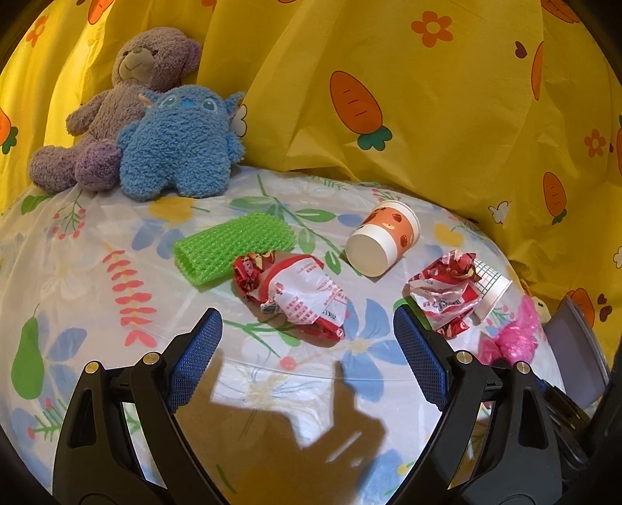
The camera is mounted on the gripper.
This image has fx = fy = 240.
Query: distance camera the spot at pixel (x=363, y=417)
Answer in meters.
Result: 0.14 m
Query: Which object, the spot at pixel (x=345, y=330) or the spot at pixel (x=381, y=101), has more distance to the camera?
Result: the spot at pixel (x=381, y=101)
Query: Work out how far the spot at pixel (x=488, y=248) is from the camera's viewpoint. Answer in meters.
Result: 0.37 m
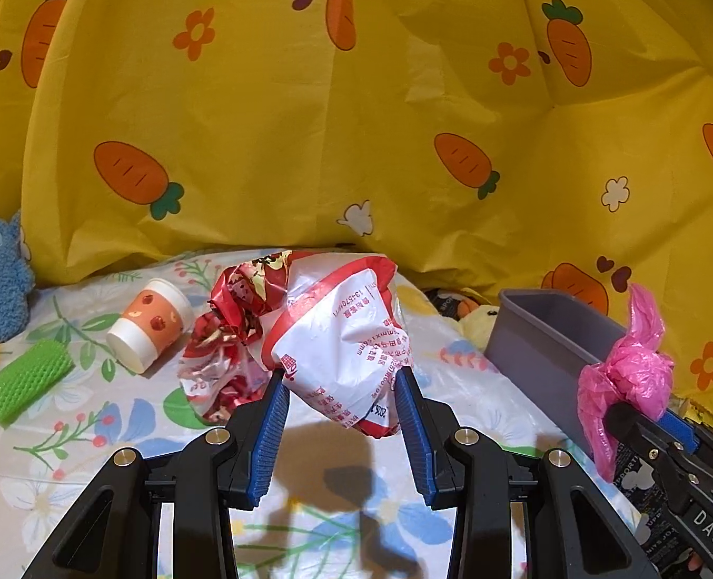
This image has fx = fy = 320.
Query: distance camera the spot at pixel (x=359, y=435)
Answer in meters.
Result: 0.25 m
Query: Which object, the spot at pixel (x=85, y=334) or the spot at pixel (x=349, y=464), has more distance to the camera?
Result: the spot at pixel (x=85, y=334)
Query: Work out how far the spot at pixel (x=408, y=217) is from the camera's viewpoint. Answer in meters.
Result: 0.55 m
